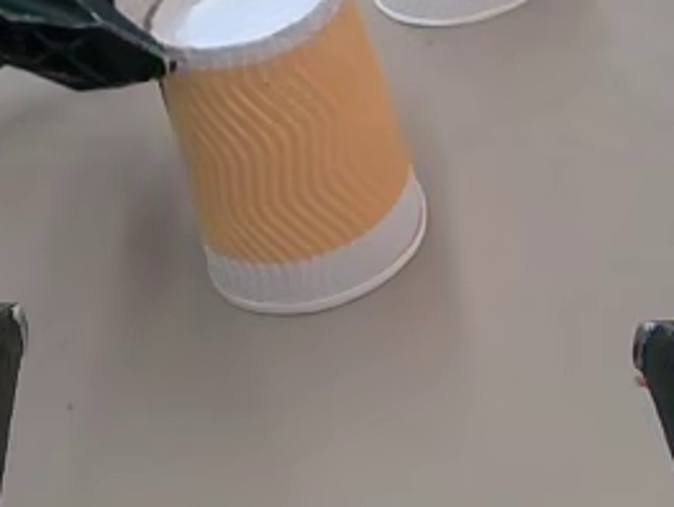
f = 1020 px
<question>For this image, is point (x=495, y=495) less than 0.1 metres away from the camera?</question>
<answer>no</answer>
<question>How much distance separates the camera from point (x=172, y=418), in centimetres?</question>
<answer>approx. 27.4 centimetres</answer>
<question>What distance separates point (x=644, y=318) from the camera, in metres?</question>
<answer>approx. 0.267 metres</answer>
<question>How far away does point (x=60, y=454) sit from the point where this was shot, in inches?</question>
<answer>approx. 10.7 inches</answer>
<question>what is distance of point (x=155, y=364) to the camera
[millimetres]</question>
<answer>approx. 290 millimetres</answer>
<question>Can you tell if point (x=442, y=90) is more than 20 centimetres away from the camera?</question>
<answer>yes</answer>
